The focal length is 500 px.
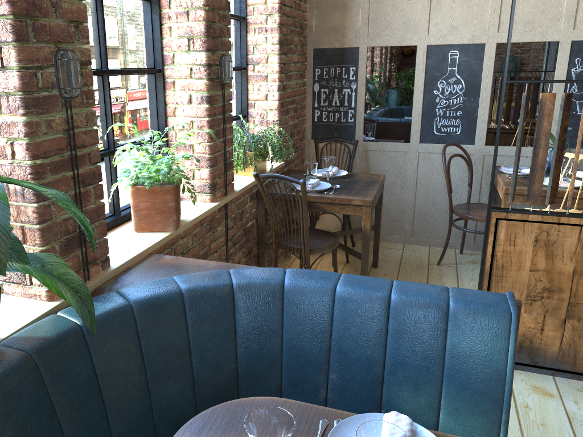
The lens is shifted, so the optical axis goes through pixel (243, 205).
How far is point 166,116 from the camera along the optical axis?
8.53 feet

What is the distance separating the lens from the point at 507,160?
391 centimetres

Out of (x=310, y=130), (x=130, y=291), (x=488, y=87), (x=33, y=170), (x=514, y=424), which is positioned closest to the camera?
(x=33, y=170)

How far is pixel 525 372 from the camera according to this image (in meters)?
2.52

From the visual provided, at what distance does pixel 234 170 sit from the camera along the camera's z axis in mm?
3315

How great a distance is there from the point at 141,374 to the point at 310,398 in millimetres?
556

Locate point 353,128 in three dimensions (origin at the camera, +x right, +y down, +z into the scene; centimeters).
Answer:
(93, -65, 426)

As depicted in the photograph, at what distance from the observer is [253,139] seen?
3171 mm

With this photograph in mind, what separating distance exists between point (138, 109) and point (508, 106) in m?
2.89

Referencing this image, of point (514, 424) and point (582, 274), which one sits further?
point (582, 274)

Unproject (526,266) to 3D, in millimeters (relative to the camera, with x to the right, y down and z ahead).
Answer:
(1356, 293, 2408)

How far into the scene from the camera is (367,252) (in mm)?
3123

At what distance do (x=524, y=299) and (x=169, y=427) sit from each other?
1.84 metres

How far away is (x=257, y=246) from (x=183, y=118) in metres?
1.17

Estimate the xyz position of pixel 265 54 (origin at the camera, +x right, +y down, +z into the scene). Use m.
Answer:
(0.15, -1.08, 3.57)

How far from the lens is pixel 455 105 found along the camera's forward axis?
394 centimetres

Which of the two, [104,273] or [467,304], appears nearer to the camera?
[467,304]

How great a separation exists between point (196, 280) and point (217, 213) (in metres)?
1.05

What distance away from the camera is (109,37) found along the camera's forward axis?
2.17 meters

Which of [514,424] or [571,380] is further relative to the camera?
[571,380]

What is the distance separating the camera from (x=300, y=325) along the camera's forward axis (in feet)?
5.37

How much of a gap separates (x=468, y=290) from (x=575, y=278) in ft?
3.79

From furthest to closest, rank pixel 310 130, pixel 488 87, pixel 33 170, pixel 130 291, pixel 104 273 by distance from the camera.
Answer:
pixel 310 130 → pixel 488 87 → pixel 104 273 → pixel 130 291 → pixel 33 170
